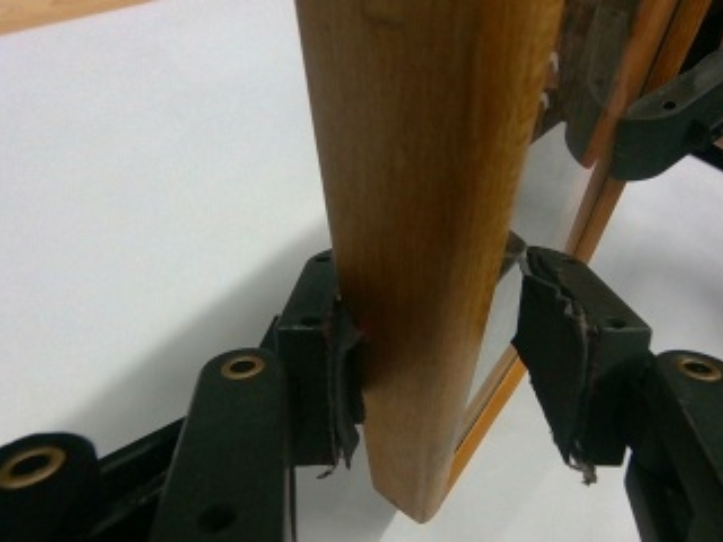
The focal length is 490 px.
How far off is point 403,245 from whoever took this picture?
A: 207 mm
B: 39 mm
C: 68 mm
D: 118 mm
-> C
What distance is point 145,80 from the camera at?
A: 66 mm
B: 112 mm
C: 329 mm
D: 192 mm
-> C
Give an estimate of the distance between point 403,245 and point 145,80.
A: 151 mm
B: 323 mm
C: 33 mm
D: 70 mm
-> B
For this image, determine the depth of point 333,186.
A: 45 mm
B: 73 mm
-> B
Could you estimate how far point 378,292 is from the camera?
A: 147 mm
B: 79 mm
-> B
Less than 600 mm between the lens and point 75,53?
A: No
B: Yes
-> B
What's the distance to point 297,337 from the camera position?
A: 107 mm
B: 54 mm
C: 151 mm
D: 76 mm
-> D
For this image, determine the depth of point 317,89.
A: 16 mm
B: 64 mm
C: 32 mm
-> B
